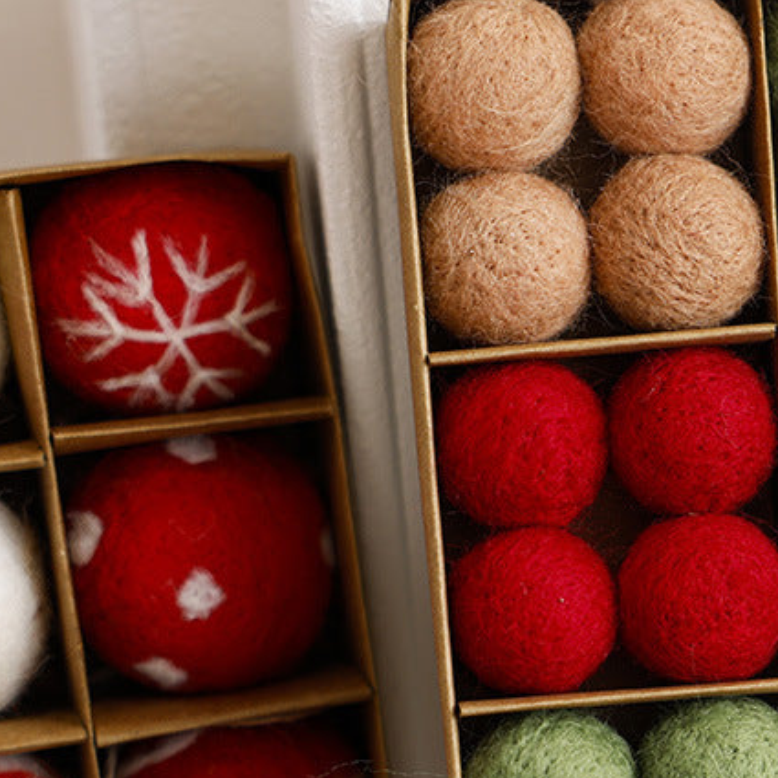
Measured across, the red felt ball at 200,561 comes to 5.2 cm.
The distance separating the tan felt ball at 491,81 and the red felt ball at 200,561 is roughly 11.0 cm.
